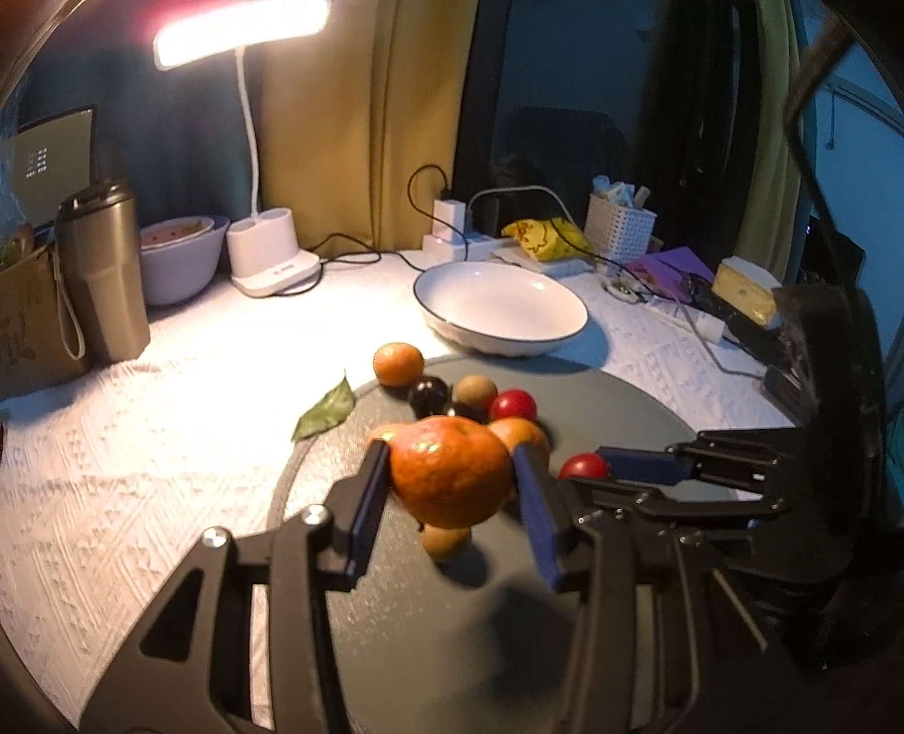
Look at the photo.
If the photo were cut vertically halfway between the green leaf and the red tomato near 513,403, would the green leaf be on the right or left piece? Left.
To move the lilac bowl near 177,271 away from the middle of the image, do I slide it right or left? Left.
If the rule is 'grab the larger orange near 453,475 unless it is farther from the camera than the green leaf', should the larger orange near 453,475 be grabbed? Yes.
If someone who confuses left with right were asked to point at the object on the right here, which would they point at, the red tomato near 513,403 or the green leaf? The green leaf.
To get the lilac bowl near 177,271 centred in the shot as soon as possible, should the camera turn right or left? Left.
